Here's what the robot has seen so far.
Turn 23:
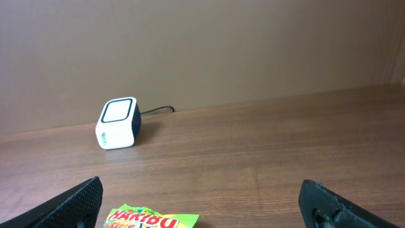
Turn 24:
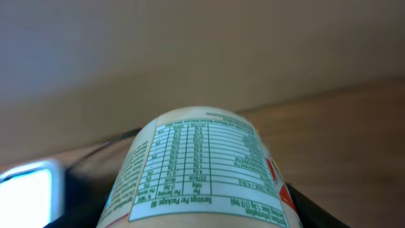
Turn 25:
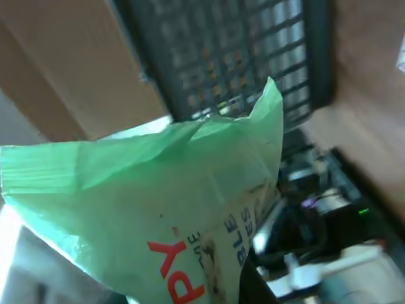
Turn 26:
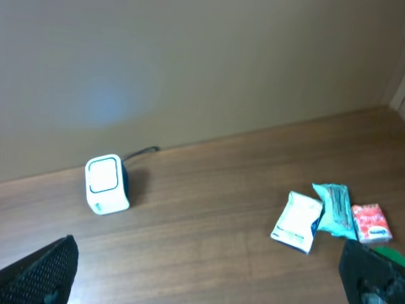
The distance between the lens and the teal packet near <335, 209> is 55.1cm.
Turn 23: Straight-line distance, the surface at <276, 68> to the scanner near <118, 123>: 44.8cm.
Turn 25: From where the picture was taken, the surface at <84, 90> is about 86.4cm away.
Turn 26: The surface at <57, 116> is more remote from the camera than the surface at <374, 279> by 58.7cm.
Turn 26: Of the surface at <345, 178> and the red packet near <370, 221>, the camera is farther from the surface at <345, 178>.
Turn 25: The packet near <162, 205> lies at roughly 6.9cm from the camera.
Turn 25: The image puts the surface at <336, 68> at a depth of 44.7cm.
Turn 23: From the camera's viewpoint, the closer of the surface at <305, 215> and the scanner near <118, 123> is the surface at <305, 215>.
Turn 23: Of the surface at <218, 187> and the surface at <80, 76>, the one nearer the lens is the surface at <218, 187>.
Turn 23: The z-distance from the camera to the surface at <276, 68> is 58.5cm.
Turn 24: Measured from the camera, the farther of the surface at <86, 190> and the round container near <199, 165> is the surface at <86, 190>.
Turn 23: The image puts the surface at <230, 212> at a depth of 29.2cm.
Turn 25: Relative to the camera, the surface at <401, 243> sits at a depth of 41.4cm.
